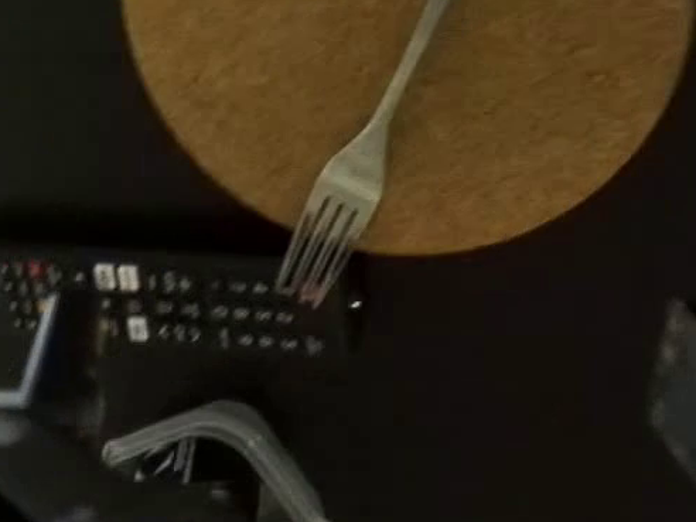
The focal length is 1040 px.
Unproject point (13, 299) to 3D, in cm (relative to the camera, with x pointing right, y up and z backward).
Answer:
(-13.8, -1.6, -41.5)

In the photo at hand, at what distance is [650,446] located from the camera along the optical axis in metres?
0.408

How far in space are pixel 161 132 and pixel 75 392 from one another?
26.8cm

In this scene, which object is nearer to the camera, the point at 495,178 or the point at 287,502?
the point at 495,178

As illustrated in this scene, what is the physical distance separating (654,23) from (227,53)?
0.442 feet

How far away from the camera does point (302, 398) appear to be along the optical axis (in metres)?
0.433

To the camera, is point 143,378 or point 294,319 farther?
point 143,378

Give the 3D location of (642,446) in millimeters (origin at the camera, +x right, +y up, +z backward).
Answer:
(106, -68, -408)

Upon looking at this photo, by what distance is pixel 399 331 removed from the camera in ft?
1.332

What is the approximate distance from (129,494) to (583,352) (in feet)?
1.037

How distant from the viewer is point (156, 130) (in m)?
0.383

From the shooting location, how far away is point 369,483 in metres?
0.449

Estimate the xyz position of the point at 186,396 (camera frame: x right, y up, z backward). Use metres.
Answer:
(-0.070, -0.059, -0.446)

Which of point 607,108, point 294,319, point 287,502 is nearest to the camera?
point 607,108

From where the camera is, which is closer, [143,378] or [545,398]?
[545,398]

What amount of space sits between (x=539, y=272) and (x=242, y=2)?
0.140 meters

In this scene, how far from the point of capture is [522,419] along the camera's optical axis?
1.358ft

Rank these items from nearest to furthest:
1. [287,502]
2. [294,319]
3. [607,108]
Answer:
[607,108]
[294,319]
[287,502]

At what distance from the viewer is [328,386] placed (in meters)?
0.427

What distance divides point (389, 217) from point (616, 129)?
80 mm

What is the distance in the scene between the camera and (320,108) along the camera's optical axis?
0.359m

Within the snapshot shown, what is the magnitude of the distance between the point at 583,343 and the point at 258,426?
127 millimetres

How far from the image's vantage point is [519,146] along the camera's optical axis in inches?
13.87
